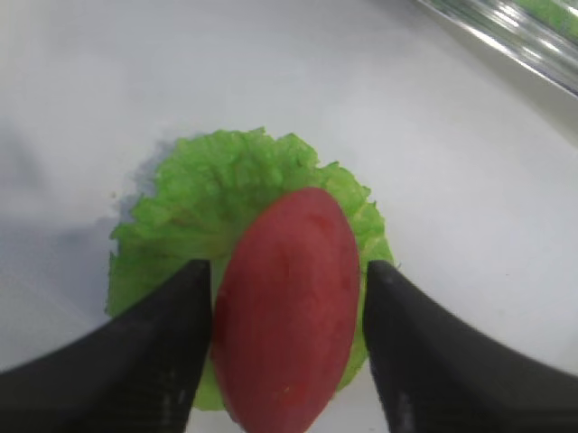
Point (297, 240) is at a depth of 12.3 centimeters.
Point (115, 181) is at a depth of 19.0 centimeters.
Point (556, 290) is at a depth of 21.9 centimeters.
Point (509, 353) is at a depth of 7.4 centimeters.
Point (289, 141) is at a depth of 18.3 centimeters.
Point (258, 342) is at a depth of 11.7 centimeters.
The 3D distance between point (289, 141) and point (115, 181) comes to 7.7 centimeters.
